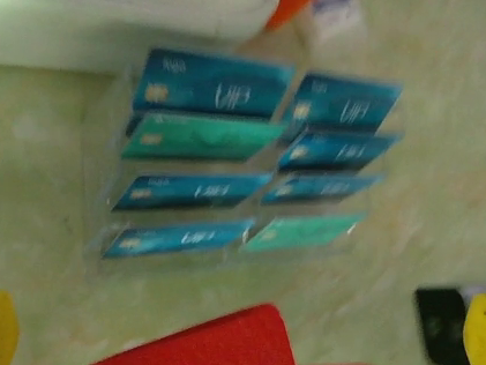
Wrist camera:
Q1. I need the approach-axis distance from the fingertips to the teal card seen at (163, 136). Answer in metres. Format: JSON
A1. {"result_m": 0.144}

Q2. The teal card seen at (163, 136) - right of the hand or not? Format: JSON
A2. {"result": false}

